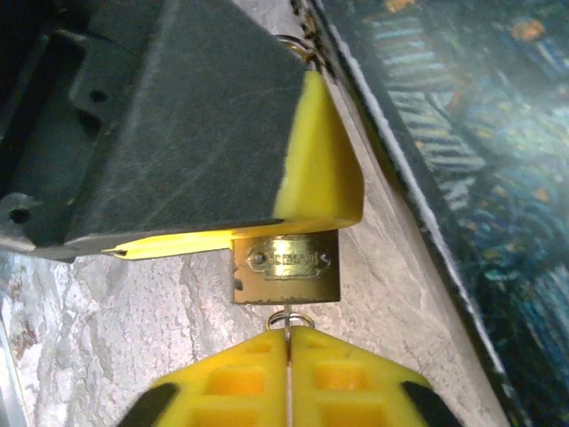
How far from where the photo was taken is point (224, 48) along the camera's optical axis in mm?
64

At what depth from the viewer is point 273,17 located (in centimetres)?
20.1

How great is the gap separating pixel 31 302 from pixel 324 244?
20.0 cm

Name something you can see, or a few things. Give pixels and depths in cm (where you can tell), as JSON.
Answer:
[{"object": "padlock", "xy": [286, 267], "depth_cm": 7.9}, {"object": "worktop", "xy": [160, 302], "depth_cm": 16.7}, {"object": "key", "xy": [288, 318]}]

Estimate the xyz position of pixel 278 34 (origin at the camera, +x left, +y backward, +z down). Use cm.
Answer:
(0.4, -19.6, -10.1)

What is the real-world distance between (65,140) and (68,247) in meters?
0.020

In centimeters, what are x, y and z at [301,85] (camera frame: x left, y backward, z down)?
(-0.3, -6.9, -2.5)

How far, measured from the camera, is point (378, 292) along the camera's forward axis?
134 mm

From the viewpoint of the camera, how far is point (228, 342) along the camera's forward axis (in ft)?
0.487

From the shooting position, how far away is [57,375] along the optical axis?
176mm

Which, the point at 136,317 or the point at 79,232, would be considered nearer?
the point at 79,232

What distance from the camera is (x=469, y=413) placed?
0.366 ft

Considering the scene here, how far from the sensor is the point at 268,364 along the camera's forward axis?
0.071m

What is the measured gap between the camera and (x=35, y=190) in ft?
0.198

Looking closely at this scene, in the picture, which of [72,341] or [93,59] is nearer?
[93,59]

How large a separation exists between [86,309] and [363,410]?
0.172 meters

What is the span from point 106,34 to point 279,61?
0.033 m

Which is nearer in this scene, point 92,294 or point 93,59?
point 93,59
